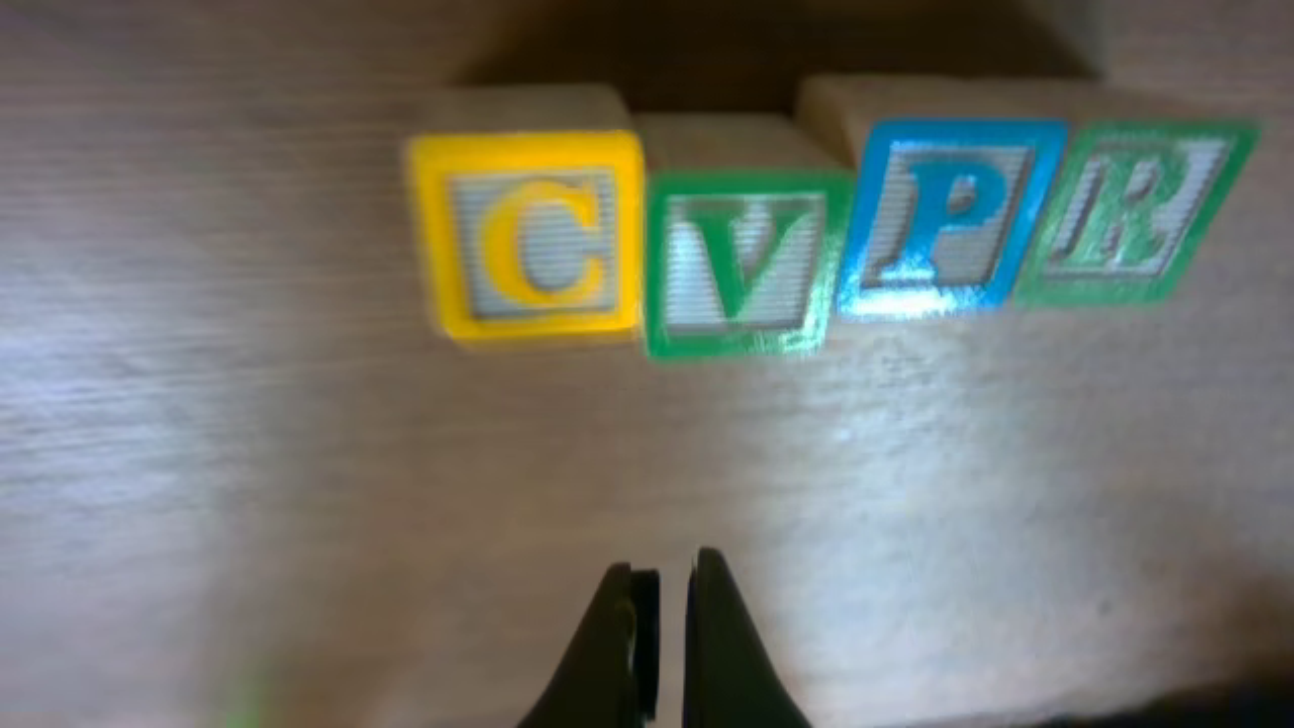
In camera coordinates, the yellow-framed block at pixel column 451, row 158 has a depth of 8 cm.
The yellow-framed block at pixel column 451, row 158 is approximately 3 cm in width.
